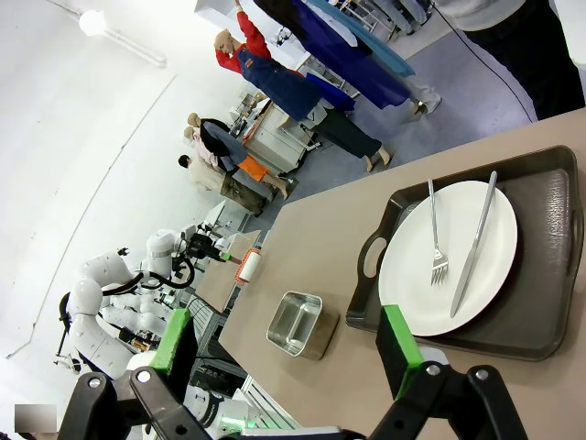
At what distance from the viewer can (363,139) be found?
2.563 meters

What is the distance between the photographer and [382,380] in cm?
45.9

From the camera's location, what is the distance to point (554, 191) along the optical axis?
1.161 feet

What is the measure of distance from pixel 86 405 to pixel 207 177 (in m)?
4.499

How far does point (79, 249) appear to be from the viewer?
399.5 centimetres

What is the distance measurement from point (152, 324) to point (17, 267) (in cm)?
342.4

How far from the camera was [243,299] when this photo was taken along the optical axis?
1165mm

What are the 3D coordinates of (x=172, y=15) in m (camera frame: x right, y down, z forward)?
(-1.809, -3.134, 4.041)

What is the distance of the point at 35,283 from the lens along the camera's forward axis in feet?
11.899

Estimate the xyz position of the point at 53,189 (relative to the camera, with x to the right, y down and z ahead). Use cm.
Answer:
(-342.9, -51.7, 386.4)

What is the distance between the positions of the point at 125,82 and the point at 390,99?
4.140 metres

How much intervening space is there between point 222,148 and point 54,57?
3.368 m

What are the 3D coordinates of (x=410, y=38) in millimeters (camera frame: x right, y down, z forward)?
(1368, -2184, 3314)

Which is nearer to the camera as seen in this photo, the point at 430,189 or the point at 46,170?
the point at 430,189

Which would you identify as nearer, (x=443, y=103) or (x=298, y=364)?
(x=298, y=364)

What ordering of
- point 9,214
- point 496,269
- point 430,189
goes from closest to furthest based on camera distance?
point 496,269 → point 430,189 → point 9,214

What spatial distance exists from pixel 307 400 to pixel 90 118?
5084 mm

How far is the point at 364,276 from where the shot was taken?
23.95 inches

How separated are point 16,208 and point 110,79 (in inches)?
95.40

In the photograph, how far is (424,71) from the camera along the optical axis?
8.937 ft

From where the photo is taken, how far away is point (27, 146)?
3.661 meters

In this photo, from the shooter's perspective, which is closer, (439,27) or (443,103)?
(443,103)

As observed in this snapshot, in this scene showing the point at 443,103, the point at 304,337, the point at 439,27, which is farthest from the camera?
the point at 439,27
